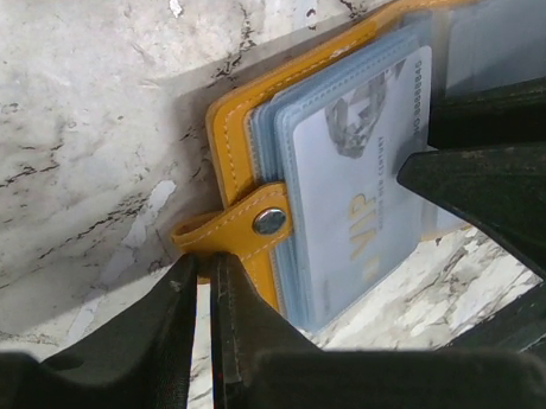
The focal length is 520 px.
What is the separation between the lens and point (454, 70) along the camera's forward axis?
0.536ft

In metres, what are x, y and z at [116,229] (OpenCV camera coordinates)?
(-0.043, 0.007, 0.137)

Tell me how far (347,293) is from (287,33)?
90mm

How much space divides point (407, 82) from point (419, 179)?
29 mm

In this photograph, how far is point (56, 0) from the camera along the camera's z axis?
10.1 cm

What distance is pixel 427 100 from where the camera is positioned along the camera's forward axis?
0.16 metres

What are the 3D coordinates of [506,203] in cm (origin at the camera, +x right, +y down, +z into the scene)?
(6.6, 0.0, 15.2)

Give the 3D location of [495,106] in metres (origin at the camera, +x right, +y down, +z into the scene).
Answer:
(0.065, -0.029, 0.156)

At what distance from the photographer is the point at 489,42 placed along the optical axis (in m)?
0.16

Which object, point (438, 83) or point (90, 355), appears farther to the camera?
point (438, 83)

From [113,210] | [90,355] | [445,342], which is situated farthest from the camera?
[445,342]

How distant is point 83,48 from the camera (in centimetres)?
10.8

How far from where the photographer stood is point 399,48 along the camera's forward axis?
14.2 cm

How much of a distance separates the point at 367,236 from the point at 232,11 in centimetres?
8.5

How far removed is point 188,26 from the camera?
0.12m

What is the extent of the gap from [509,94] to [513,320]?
0.24m

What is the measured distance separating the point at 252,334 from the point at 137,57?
0.07 meters

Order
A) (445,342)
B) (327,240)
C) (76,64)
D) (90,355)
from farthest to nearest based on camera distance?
(445,342) > (327,240) > (76,64) > (90,355)

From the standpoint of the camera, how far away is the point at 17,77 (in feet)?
0.34

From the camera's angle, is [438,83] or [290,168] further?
[438,83]

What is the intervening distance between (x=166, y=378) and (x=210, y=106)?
67 mm

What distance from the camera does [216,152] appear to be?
0.13 m

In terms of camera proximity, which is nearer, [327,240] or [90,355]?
[90,355]
